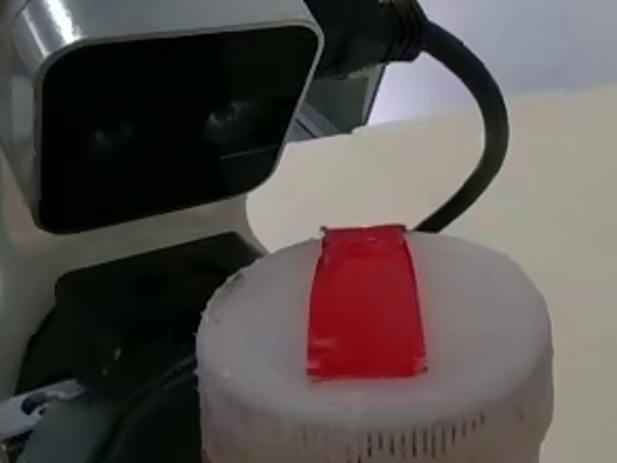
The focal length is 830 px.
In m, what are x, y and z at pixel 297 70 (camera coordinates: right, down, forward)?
(-0.001, -0.025, 0.133)

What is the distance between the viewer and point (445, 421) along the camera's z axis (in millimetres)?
79

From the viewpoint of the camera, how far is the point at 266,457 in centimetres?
8.4

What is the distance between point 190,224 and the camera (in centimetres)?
16.0

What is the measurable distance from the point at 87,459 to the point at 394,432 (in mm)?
28

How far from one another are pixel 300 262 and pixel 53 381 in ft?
0.229

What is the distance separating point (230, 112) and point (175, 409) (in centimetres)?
5.9

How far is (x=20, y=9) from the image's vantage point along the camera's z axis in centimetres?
11.7

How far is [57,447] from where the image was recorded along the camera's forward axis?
7.5 cm

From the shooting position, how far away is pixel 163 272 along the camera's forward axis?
0.155 m

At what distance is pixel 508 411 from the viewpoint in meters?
0.082

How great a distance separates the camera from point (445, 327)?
0.090 metres

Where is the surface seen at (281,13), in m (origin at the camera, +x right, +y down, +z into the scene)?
(-0.004, -0.031, 0.125)

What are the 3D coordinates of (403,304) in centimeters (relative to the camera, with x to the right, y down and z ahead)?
(1.0, 0.8, 9.1)

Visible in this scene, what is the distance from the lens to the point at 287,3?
0.418 ft

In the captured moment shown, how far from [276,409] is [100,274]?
7.9cm
